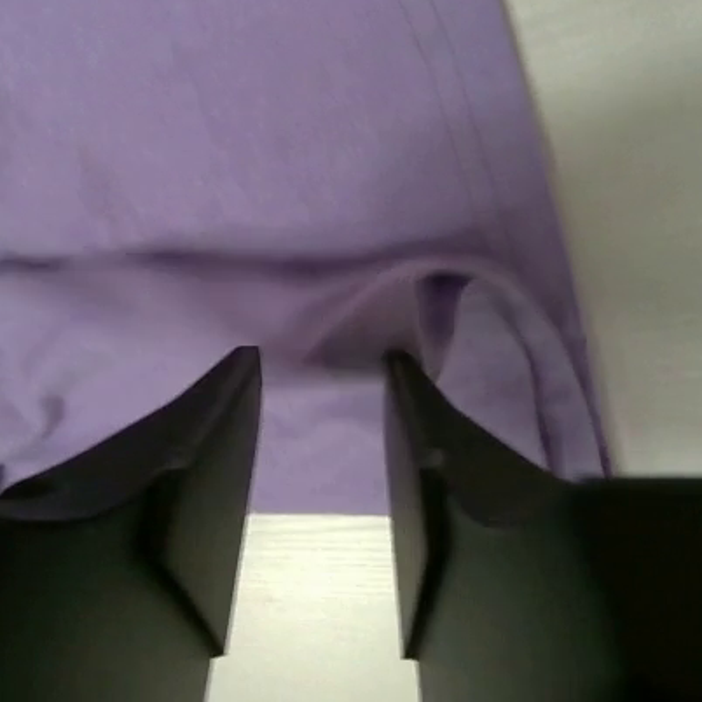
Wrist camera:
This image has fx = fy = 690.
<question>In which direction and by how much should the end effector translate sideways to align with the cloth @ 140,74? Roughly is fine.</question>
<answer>Left 2 inches</answer>
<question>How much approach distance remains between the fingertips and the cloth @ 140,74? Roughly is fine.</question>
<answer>3 inches</answer>
